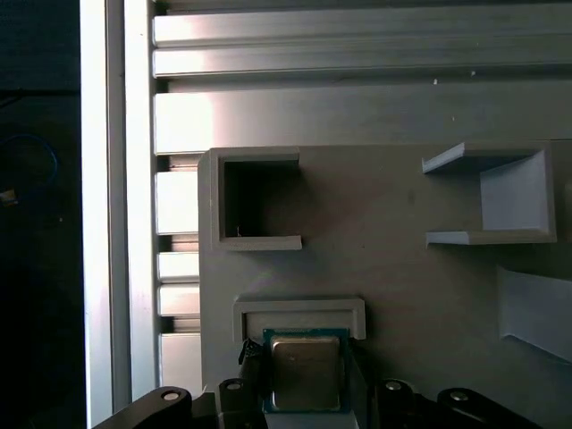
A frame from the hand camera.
(1) distance camera the spot at 402,176
Solution: 169 mm
(2) What is the distance between the camera and the spot at 502,29?
Solution: 178 mm
(3) Could you figure out which of the spot at 171,336 and the spot at 64,354 is farther away?
Solution: the spot at 64,354
(4) Quick check: how far is the spot at 485,347 from the spot at 331,51?
Solution: 163 mm
(5) how far is it the spot at 502,29 to the spot at 402,176
Solution: 94 mm
